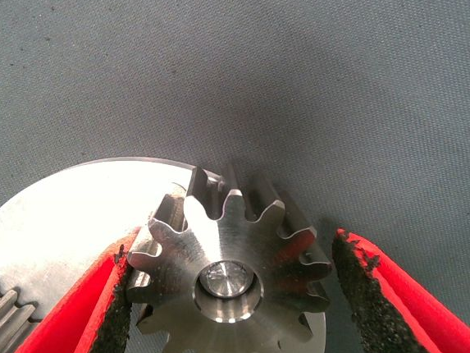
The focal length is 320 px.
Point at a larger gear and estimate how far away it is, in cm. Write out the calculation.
Location: (230, 292)
Opposite edges: (128, 260), (326, 274)
Span in the image = √((326 − 128)² + (274 − 260)²) = 198 px
Physical span ≈ 4.7 cm
Distance = focal length × physical span / span in the image = 320 × 4.7 / 198 = 7.6 cm
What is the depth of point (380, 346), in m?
0.071
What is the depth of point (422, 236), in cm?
11.4
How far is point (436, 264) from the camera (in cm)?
11.7
